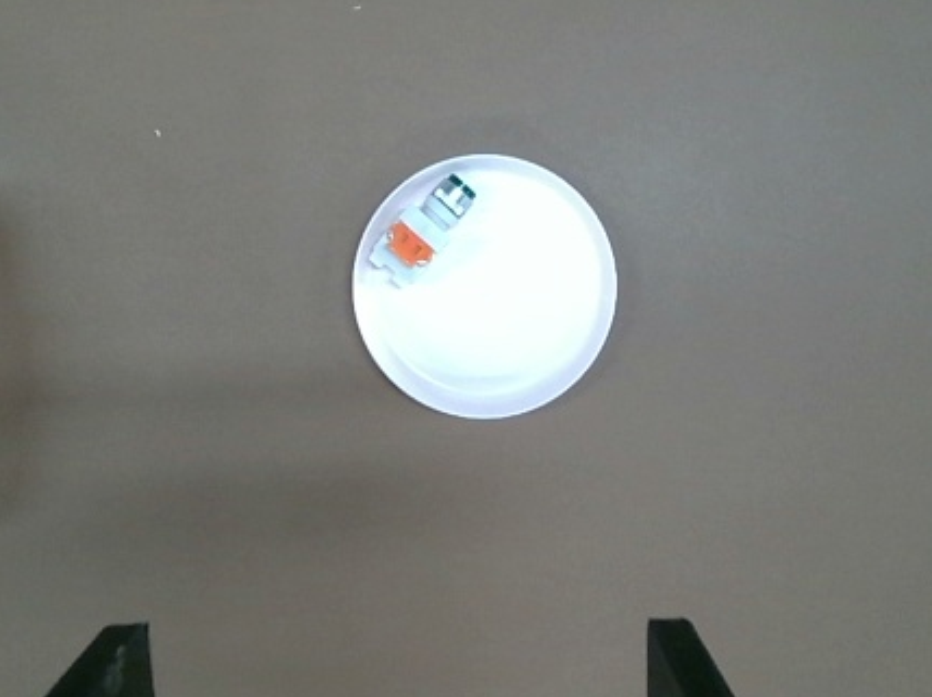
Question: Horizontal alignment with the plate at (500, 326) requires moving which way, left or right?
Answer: Right.

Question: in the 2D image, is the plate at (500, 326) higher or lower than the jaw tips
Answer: Higher.

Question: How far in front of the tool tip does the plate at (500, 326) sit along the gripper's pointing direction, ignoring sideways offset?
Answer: 44.6 cm.

